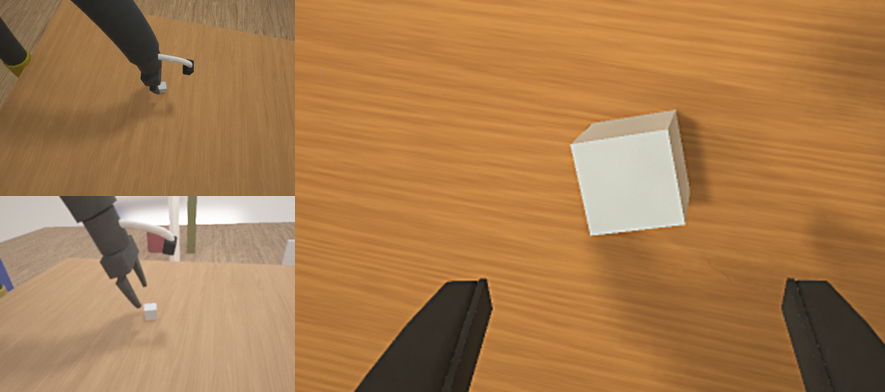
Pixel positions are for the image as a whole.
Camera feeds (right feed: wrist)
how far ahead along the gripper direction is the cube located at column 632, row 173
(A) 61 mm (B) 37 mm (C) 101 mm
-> B
